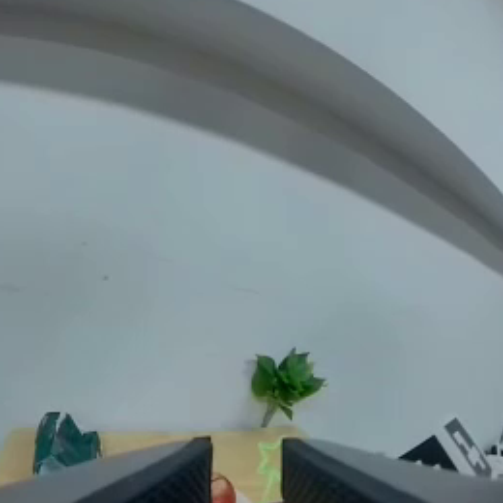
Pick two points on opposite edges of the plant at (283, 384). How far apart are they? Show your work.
Actual size ≈ 14.6 cm
Edge pixels: (254, 393), (314, 376)
Size in the image = √((314 - 254)² + (393 - 376)²) = 62 px
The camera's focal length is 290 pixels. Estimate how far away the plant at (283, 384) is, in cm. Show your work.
Depth = focal length · actual size / size in the image = 290 · 14.6 / 62 = 68.3 cm
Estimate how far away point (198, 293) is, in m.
0.56
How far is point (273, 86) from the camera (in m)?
0.55
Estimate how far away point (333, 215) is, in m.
0.66
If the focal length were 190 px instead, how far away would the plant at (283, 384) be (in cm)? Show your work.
Depth = focal length · actual size / size in the image = 190 · 14.6 / 62 = 44.7 cm
